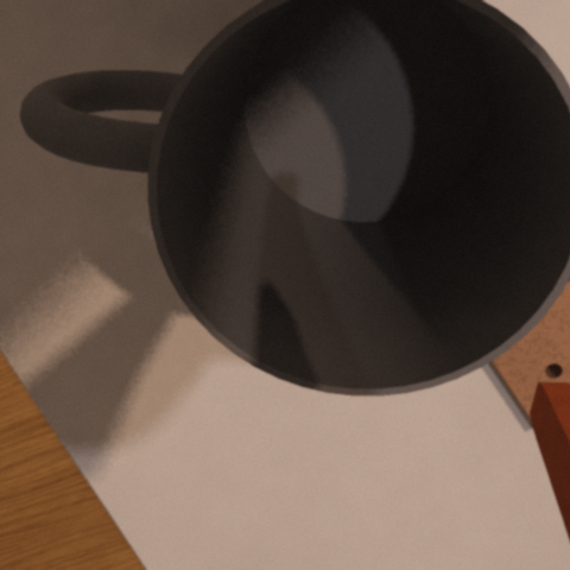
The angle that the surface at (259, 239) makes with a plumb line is 4 deg.
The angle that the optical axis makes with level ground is 65 deg.
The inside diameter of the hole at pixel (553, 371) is 0.5 cm.
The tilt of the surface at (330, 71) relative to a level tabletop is 0 deg.
